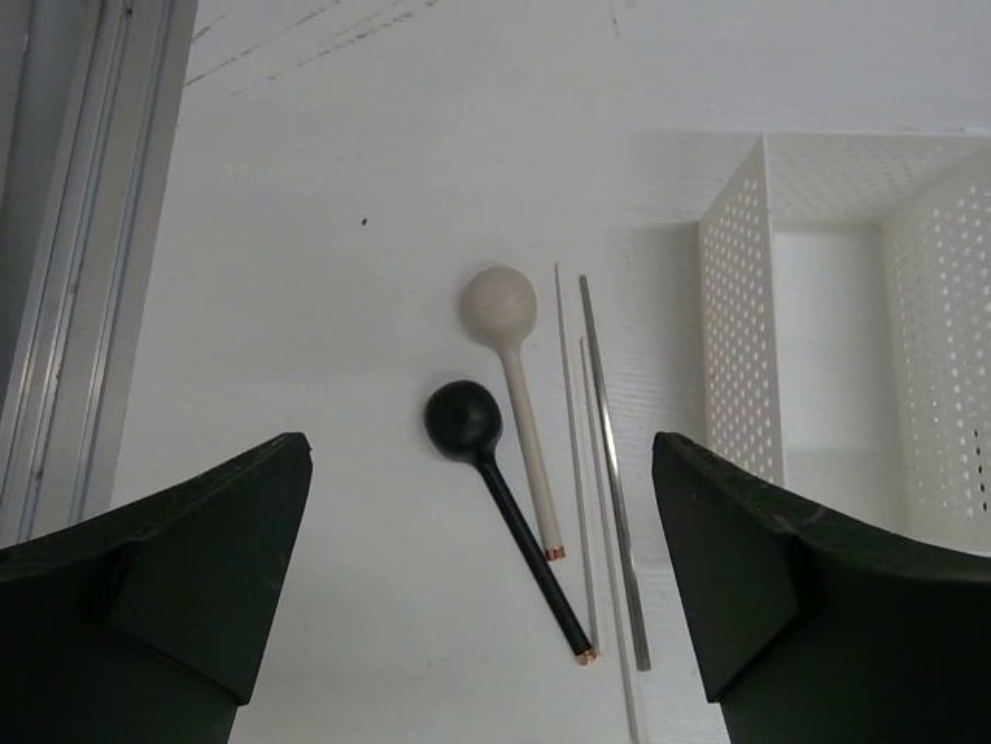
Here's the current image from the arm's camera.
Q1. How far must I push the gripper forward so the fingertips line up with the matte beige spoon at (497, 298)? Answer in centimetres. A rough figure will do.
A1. 18

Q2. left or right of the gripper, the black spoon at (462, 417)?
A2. left

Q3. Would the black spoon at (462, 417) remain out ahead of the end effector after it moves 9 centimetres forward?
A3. yes

